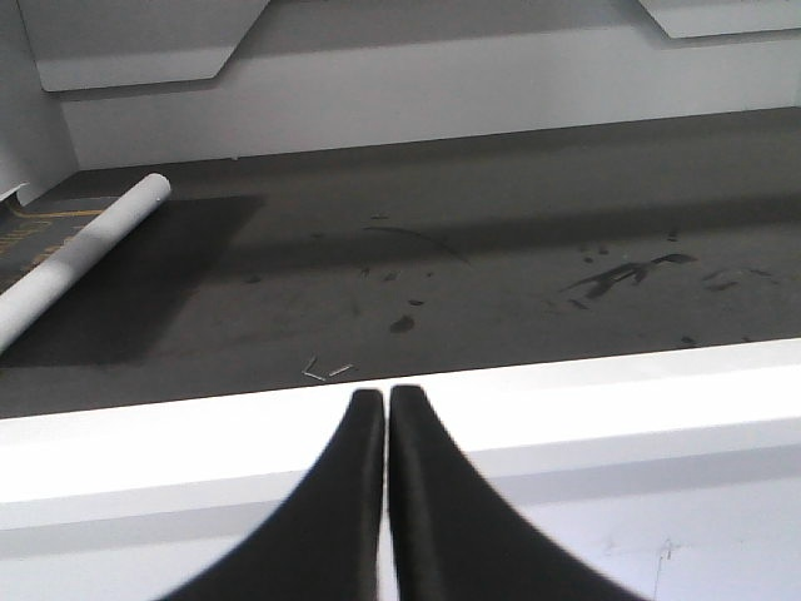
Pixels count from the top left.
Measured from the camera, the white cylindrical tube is 503 mm away.
